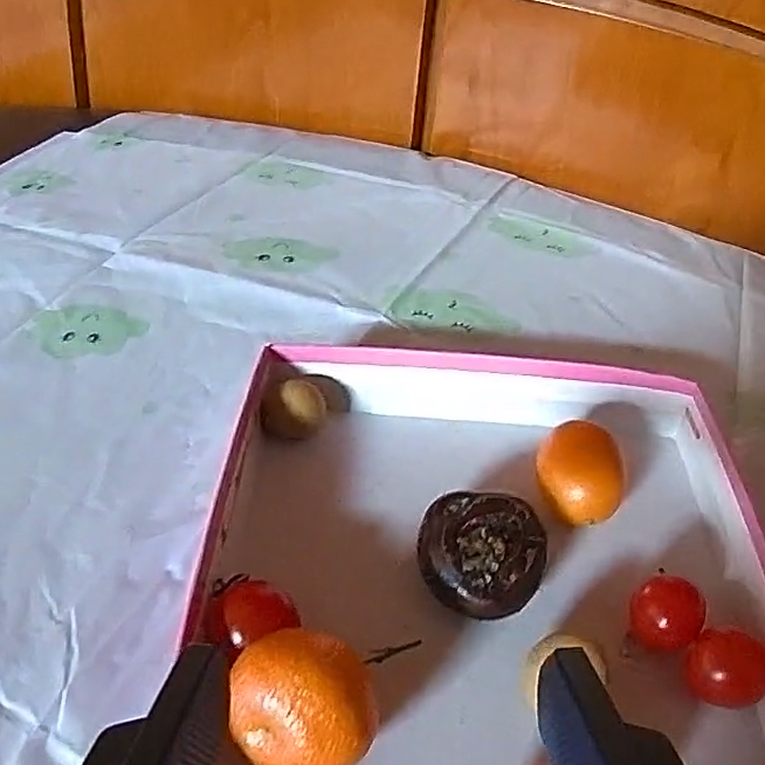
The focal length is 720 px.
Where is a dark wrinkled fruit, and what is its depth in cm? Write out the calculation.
Position in the image: (480, 544)
Endpoints: (418, 555), (546, 555)
Span in the image = 546 - 418 = 128 px
Real span ≈ 4.1 cm
Depth = focal length * real span / span in the image = 720 * 4.1 / 128 = 23.1 cm
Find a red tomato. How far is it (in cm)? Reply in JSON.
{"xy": [726, 666], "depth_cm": 19.8}
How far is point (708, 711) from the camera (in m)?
0.209
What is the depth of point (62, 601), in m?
0.226
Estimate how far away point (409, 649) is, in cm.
22.2
